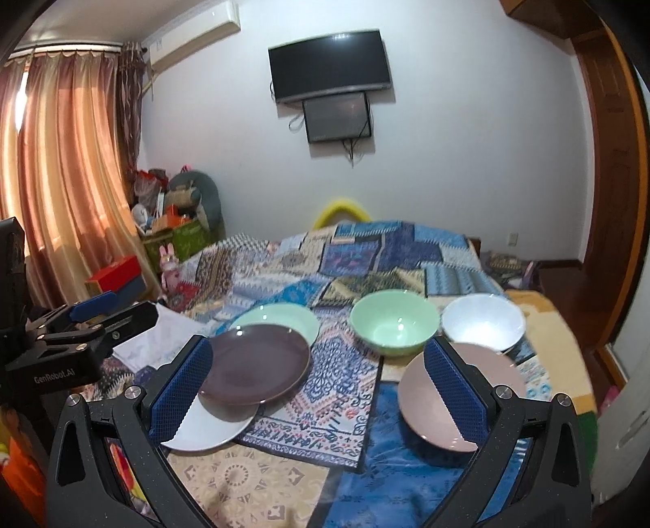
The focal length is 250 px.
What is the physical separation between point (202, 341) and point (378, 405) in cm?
24.9

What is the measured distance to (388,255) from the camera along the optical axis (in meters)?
0.726

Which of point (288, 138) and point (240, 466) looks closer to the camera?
point (240, 466)

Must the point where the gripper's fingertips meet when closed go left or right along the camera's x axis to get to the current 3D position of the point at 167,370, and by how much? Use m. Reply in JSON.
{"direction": "left", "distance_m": 0.059}

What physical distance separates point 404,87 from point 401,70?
4.65 inches

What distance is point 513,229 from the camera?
137.5 centimetres

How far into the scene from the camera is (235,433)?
24.8 centimetres

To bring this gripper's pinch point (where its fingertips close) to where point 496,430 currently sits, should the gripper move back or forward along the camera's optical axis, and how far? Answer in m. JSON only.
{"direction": "back", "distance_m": 0.082}

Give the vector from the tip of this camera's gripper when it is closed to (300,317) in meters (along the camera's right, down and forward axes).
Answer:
(-0.036, 0.057, 0.360)

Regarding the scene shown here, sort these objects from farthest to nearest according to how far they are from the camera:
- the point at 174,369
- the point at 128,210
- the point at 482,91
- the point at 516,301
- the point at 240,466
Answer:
1. the point at 128,210
2. the point at 482,91
3. the point at 516,301
4. the point at 240,466
5. the point at 174,369

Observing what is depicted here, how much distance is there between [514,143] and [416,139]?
72.3 cm

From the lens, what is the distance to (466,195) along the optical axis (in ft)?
4.520

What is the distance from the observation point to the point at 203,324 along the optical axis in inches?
27.32

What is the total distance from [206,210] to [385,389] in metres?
1.687

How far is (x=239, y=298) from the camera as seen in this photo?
728mm

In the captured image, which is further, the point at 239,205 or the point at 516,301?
the point at 239,205

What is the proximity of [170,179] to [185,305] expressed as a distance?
1.376m

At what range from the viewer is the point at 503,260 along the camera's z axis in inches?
48.42

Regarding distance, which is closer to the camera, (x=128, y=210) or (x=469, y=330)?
(x=469, y=330)

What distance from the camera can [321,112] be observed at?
1283mm

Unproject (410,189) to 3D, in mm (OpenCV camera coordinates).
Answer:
(583, -503, 1453)

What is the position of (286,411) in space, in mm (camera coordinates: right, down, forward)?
(-41, 181, 284)

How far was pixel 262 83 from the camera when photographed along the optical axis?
4.306ft

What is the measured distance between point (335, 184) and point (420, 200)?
0.556m

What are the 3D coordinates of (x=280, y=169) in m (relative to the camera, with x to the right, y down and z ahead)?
(-0.248, -0.668, 1.567)

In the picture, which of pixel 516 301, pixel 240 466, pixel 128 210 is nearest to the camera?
pixel 240 466

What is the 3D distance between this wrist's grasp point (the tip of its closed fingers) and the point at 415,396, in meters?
0.194
